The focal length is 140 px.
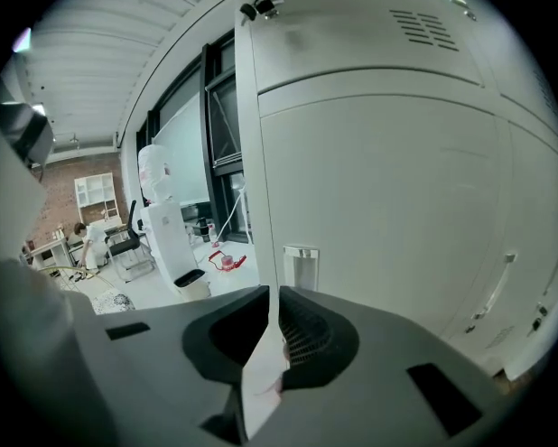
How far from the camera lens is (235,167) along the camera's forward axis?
3.367 ft

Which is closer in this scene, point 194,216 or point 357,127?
point 357,127

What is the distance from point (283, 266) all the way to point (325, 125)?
15.3cm

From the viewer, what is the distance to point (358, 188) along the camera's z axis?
0.333 ft

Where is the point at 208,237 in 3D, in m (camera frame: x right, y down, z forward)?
(-0.730, 0.141, 1.303)

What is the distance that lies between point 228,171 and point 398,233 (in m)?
1.19

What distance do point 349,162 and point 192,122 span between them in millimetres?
1804

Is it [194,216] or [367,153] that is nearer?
[367,153]

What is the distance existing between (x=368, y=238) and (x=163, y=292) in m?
1.70

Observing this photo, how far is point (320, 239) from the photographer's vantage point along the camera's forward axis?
129 millimetres

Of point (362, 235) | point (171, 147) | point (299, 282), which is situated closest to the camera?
point (362, 235)

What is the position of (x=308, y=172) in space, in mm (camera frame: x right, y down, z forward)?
(26, -45, 116)

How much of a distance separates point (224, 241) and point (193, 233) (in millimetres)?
421

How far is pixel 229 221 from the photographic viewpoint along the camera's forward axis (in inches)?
52.26

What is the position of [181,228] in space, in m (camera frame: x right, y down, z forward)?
(-0.835, 0.040, 1.010)

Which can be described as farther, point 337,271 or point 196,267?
point 196,267

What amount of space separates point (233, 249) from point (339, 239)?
3.605ft

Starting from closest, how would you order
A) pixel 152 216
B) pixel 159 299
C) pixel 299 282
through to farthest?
pixel 299 282
pixel 152 216
pixel 159 299

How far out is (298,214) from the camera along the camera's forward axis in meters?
0.13

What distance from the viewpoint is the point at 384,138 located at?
81 mm

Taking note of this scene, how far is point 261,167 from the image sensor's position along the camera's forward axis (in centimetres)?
13.5

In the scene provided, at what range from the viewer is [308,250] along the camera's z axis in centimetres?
13.7

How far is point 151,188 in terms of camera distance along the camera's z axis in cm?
81.7
